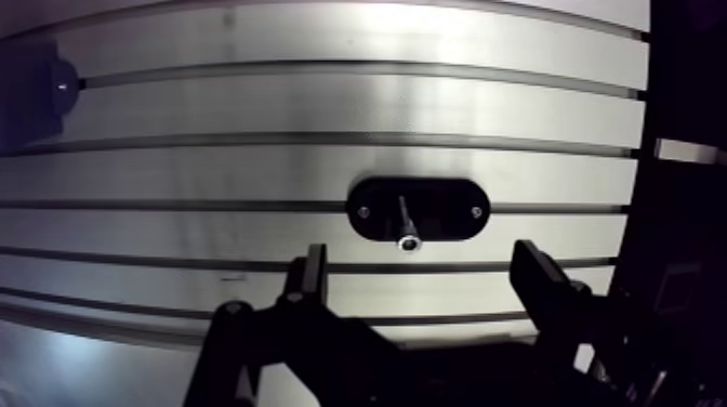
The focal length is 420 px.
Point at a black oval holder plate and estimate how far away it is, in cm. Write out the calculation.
Location: (448, 202)
Endpoints: (345, 209), (489, 209)
Size in the image = 489 - 345 = 144 px
True size ≈ 10.4 cm
Depth = focal length * true size / size in the image = 420 * 10.4 / 144 = 30.3 cm
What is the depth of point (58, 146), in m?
0.287
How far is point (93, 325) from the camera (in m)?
0.340
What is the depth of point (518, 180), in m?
0.294
